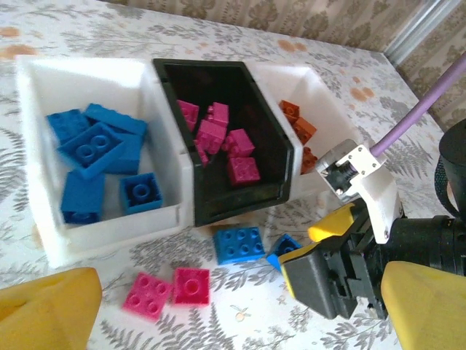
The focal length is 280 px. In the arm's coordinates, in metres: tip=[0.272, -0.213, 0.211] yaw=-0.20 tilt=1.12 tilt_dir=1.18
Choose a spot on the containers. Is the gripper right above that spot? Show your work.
Containers: at (110, 230)
Where the gripper would land: (156, 340)
Offset right in the image ≈ -0.056 m
Offset up in the image ≈ 0.073 m
Image right, in the arm's axes = (cos(yaw), sin(yaw)) = (cos(-0.20), sin(-0.20)) = (0.980, -0.199)
Image up, in the arm's axes = (-sin(yaw), cos(yaw)) = (0.199, 0.980)
Move = offset right × image right + offset up × image up = -0.056 × (0.980, -0.199) + 0.073 × (0.199, 0.980) = (-0.040, 0.083) m
New position = tip + move = (0.272, -0.213) + (-0.040, 0.083) = (0.232, -0.130) m
Distance to move = √((-0.040)² + 0.083²) = 0.092 m
Lined up (within 0.02 m)? 0.092 ≥ 0.02, so no
